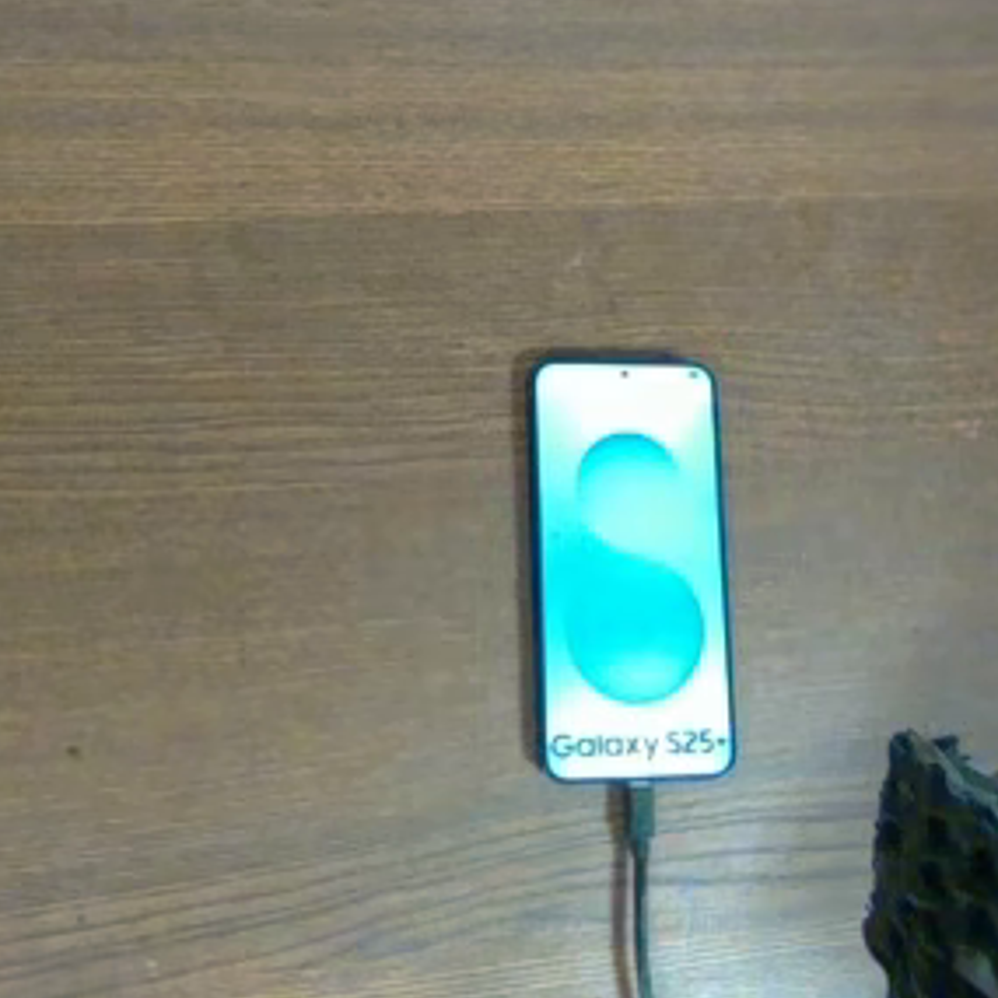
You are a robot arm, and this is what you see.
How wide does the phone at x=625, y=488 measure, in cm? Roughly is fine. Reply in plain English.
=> For the phone at x=625, y=488, the width is 8 cm.
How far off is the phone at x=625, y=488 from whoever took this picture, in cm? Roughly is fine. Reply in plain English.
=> The camera is separated from the phone at x=625, y=488 by 44 cm.
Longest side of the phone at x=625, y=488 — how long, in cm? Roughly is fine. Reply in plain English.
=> The longest side of the phone at x=625, y=488 is approximately 16 cm.
